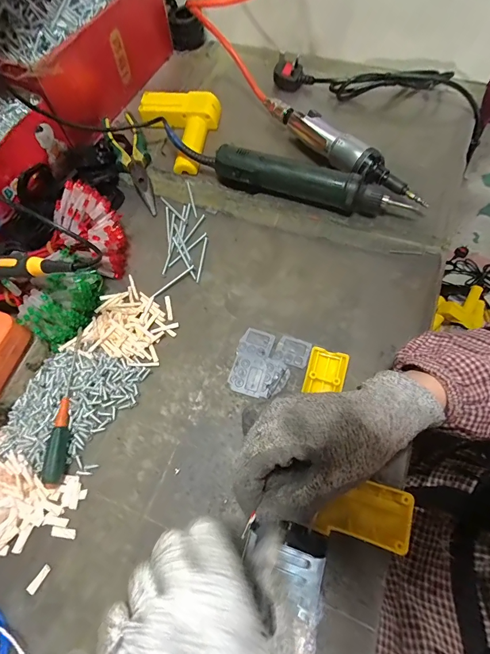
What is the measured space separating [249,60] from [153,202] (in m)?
0.365

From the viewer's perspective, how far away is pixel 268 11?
598 millimetres

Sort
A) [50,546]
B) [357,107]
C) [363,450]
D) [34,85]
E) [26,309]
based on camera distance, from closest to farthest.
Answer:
1. [363,450]
2. [50,546]
3. [26,309]
4. [34,85]
5. [357,107]

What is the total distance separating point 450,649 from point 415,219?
0.450m

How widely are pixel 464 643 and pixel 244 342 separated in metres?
0.349

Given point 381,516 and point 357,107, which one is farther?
point 357,107

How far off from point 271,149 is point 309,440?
46.1 centimetres

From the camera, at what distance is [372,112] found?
526 millimetres

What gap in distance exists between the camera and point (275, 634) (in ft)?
0.592

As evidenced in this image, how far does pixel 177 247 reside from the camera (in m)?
0.403

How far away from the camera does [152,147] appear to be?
501mm

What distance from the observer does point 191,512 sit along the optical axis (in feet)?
0.964

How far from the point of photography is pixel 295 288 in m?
0.380

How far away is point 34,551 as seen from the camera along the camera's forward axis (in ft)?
0.921

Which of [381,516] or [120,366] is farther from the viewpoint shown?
[120,366]

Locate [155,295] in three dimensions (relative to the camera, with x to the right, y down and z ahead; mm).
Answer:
(-101, -35, 382)

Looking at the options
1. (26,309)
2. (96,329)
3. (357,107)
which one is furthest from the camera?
(357,107)

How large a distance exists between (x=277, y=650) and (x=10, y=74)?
605mm

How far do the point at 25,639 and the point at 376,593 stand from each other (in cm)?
26.9

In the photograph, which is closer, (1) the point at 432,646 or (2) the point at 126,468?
(2) the point at 126,468

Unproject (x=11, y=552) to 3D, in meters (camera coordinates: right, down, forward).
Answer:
(-0.193, 0.186, 0.280)

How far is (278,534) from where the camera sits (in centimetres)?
21.5

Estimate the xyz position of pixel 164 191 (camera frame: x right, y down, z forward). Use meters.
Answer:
(-0.108, -0.183, 0.458)
